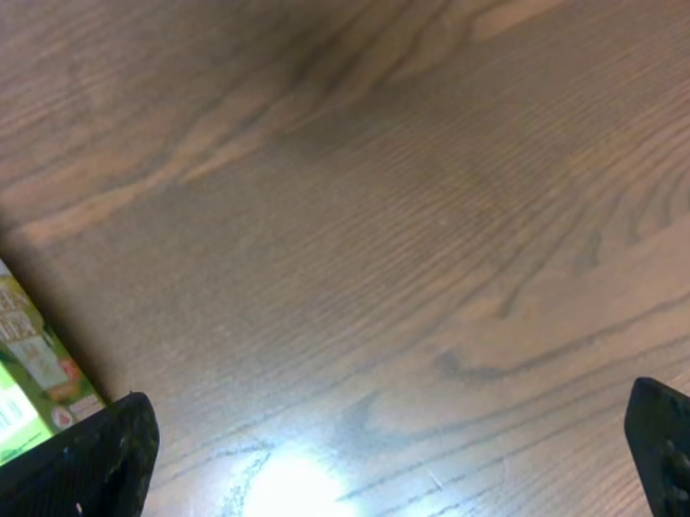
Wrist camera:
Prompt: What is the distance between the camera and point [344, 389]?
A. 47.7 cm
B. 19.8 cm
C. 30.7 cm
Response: C.

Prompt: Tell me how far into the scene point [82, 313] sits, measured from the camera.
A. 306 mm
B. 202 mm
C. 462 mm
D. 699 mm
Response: A.

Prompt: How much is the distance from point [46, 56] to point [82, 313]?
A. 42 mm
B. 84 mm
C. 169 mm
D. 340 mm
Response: C.

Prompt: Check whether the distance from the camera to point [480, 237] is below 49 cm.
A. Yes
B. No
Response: A.

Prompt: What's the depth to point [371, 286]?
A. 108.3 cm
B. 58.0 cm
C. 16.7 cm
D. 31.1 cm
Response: D.

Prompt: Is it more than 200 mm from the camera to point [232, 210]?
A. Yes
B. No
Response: A.

